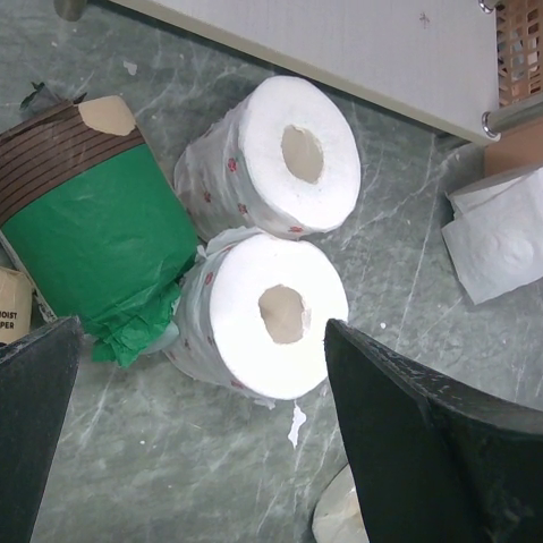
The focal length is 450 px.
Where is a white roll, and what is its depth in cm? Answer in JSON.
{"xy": [277, 168], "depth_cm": 30.1}
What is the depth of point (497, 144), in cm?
59.1
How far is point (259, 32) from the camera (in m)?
0.372
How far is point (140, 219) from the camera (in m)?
0.266
